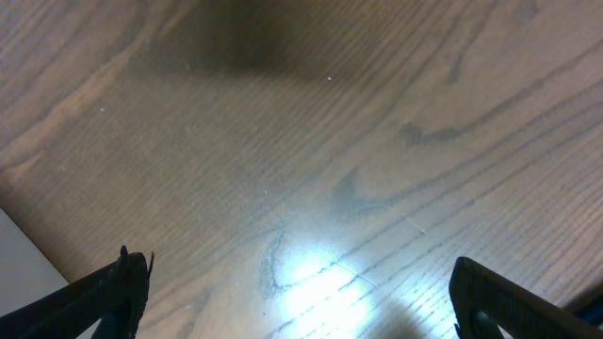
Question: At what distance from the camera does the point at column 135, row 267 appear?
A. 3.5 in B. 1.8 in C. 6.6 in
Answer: A

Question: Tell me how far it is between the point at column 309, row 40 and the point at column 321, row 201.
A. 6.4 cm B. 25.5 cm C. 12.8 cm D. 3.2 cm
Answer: C

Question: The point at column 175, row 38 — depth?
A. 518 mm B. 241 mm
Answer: B

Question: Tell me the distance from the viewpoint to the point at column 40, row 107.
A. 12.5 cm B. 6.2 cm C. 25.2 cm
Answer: C

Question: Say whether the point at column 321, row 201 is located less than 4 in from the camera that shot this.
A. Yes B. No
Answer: B

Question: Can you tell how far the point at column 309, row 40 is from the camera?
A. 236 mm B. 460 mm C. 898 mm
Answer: A

